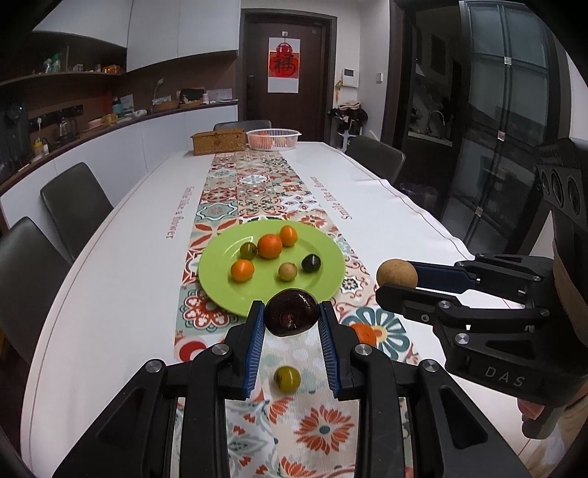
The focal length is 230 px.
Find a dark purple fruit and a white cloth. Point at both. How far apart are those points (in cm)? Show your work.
Dark purple fruit: pixel (291, 311), depth ≈ 10.9 cm
White cloth: pixel (110, 294), depth ≈ 27.7 cm
Gap in the image plane ≈ 29.9 cm
Depth gap = 27.7 - 10.9 = 16.8 cm
Straight-line distance = sqrt(gap in the image plane^2 + depth gap^2) = sqrt(29.9^2 + 16.8^2) = 34.3 cm
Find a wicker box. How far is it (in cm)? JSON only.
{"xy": [219, 142], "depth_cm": 92.3}
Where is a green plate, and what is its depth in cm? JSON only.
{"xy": [221, 291], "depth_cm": 28.6}
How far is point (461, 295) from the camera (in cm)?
30.3
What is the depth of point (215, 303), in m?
0.287
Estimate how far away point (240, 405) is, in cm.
18.3
